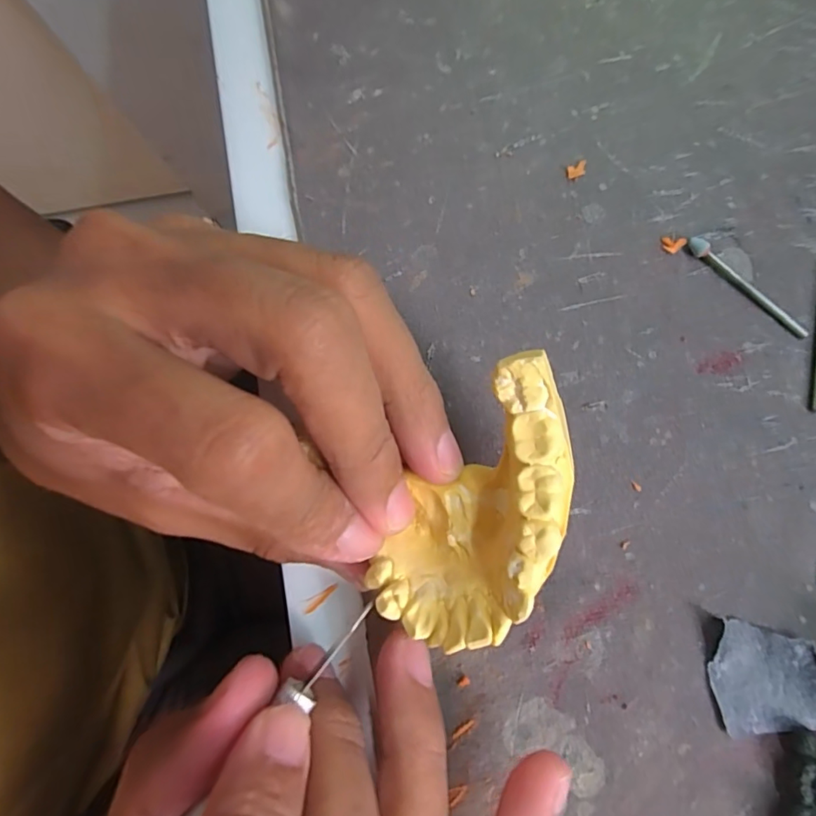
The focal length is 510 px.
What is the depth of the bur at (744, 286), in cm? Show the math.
Edges: (687, 238), (801, 340)
Physical span ≈ 4.4 cm
Apparent span = √((801 − 687)² + (340 − 238)²) = 153 px
Distance from the camera = focal length × physical span ÷ apparent span = 510 × 4.4 ÷ 153 = 14.7 cm
